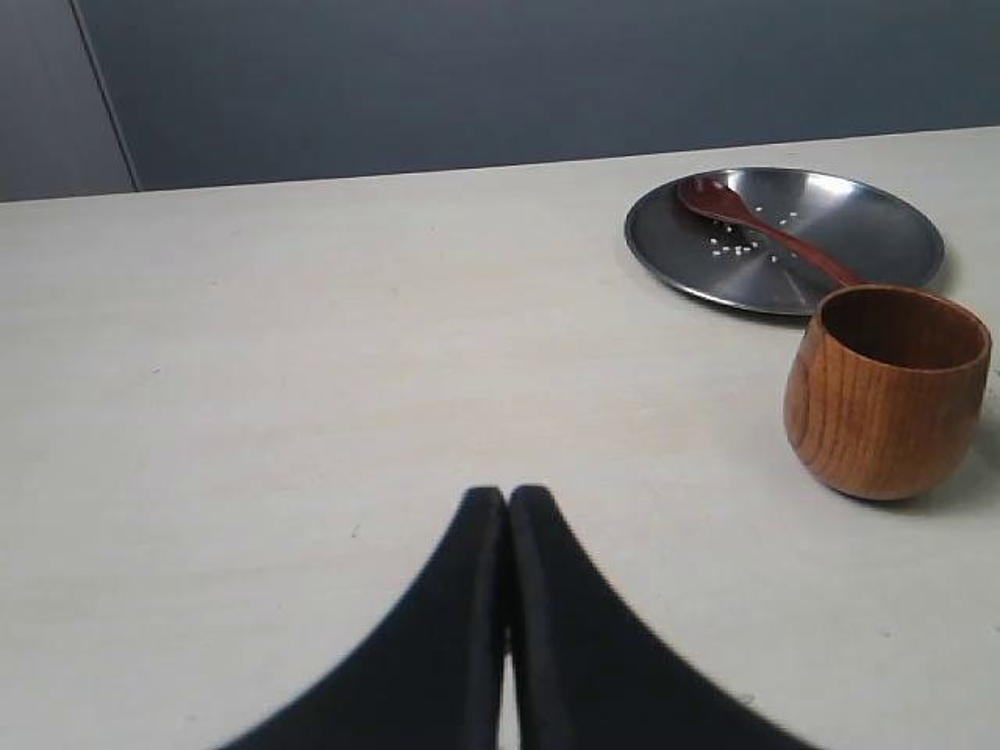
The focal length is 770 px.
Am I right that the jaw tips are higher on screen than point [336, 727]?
yes
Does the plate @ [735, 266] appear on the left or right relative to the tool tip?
right
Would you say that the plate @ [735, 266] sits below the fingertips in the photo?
no
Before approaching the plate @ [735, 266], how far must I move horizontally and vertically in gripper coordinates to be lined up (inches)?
6.1 in to the right and 2.4 in down
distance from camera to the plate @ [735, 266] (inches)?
approximately 20.1 in
